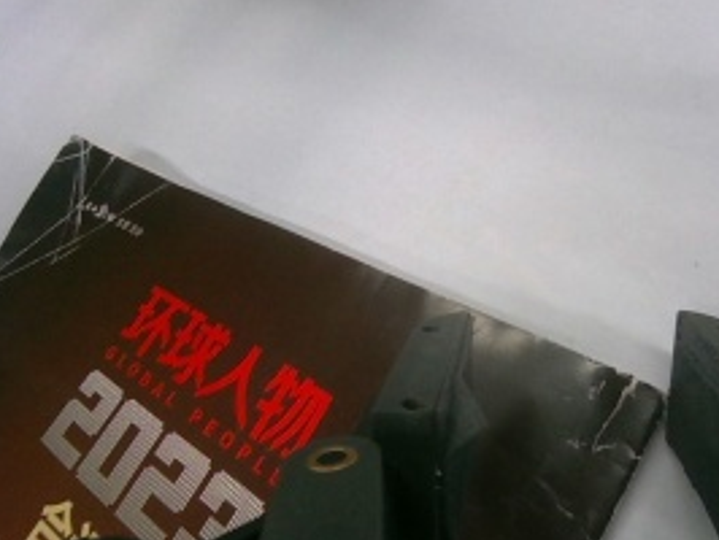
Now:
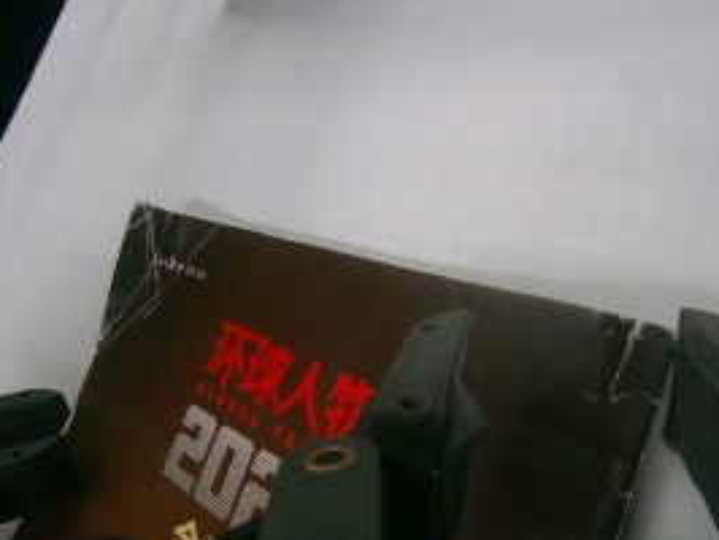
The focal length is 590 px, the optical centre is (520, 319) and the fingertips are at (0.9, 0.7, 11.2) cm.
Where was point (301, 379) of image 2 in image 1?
[236, 363]
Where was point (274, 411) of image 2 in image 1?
[196, 393]
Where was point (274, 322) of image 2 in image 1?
[215, 298]
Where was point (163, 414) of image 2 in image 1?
[55, 375]
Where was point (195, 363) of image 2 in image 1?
[109, 324]
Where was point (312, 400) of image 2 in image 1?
[244, 389]
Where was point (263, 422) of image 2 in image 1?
[180, 403]
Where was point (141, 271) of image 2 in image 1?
[61, 211]
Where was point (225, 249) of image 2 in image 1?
[172, 210]
